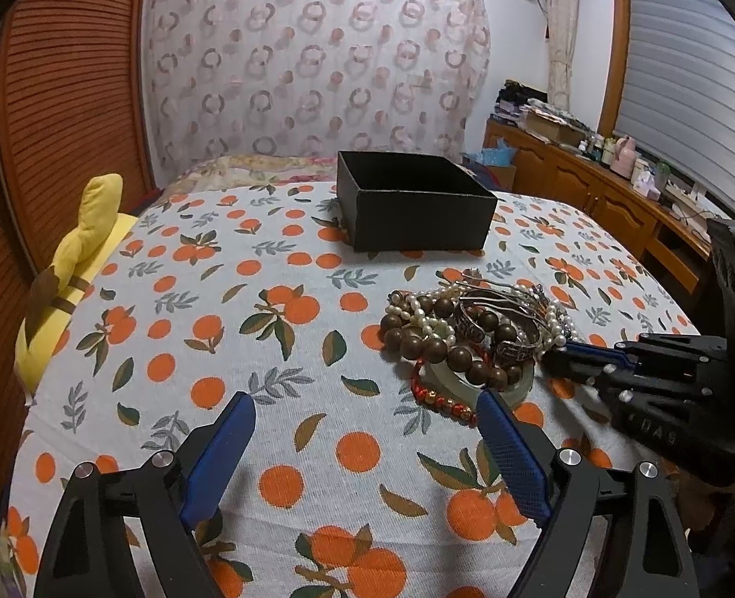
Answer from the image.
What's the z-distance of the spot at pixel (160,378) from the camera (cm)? 15.3 centimeters
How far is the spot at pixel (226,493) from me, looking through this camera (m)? 0.112 meters
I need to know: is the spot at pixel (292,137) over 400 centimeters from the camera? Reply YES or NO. NO
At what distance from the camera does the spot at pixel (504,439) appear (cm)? 8.6 centimeters
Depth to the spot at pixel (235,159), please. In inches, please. 48.3 inches
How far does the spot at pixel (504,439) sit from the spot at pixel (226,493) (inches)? 4.7 inches
